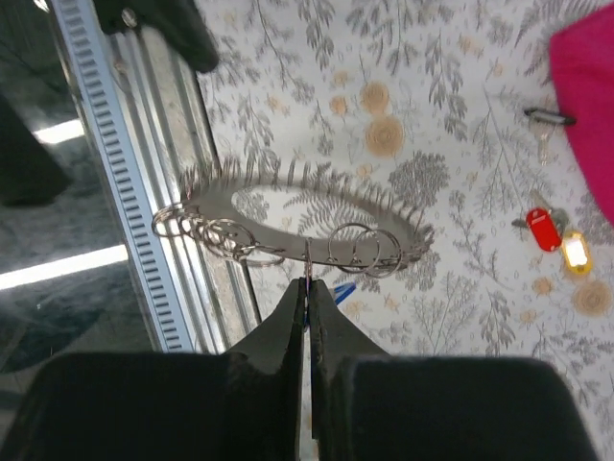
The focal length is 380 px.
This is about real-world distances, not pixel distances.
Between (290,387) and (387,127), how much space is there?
379mm

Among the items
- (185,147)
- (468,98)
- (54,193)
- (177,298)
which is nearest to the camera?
(54,193)

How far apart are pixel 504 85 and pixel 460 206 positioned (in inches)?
5.01

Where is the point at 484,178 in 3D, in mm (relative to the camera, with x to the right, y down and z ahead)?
(183, -59, 392)

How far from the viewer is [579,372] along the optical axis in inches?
16.66

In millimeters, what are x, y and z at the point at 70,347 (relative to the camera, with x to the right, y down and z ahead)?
(-311, 145, 481)

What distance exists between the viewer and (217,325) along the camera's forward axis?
17.91 inches

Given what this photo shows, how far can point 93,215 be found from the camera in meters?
0.44

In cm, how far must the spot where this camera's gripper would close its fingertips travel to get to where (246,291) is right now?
30.7

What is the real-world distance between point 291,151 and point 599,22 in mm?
308

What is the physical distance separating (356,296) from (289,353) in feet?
1.19

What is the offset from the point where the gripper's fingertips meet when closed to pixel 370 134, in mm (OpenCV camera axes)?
(64, -124, 246)

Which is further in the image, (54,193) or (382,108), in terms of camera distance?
(382,108)

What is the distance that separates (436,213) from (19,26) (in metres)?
0.50

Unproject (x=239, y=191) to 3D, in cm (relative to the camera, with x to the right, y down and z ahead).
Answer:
(-7.9, -4.8, 41.9)

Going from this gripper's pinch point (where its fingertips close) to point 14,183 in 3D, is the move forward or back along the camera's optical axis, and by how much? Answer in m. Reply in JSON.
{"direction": "back", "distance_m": 0.078}

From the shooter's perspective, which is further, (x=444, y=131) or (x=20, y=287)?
(x=20, y=287)

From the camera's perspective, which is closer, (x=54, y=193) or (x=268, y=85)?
(x=54, y=193)

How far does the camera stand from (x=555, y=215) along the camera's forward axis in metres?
0.39

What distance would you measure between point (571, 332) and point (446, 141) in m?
0.26

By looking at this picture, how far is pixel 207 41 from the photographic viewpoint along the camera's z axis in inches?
2.62

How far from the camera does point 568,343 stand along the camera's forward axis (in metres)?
0.42

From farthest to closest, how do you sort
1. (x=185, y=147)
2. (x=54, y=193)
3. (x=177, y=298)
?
(x=177, y=298) > (x=185, y=147) > (x=54, y=193)

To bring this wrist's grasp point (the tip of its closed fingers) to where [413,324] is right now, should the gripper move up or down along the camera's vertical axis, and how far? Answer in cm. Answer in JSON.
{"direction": "down", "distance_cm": 8.4}

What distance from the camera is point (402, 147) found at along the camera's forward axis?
394 millimetres

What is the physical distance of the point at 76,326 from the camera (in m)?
0.47

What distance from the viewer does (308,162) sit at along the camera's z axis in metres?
0.41
